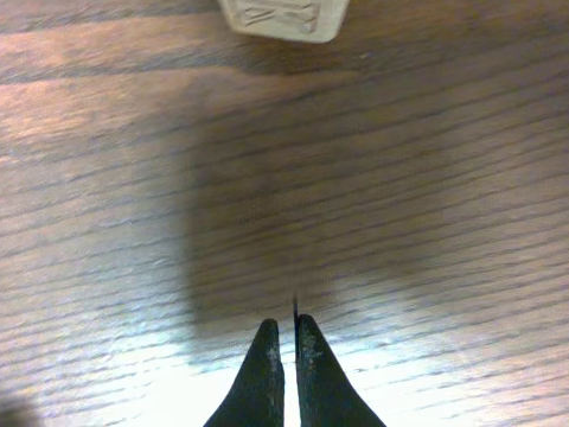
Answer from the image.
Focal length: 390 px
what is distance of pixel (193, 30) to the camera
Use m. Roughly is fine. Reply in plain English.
In this image, the depth of pixel (193, 30) is roughly 0.11 m.
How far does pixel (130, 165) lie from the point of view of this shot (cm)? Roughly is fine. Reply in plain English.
Along the camera's viewing axis, pixel (130, 165) is 11 cm out.
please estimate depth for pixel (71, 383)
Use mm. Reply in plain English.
The camera is separated from pixel (71, 383) by 115 mm.
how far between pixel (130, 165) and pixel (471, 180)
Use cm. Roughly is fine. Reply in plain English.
Taking depth into account, pixel (130, 165) and pixel (471, 180) are 10 cm apart.
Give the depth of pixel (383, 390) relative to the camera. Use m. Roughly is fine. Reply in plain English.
The camera is separated from pixel (383, 390) by 0.11 m.
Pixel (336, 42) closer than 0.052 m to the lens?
No
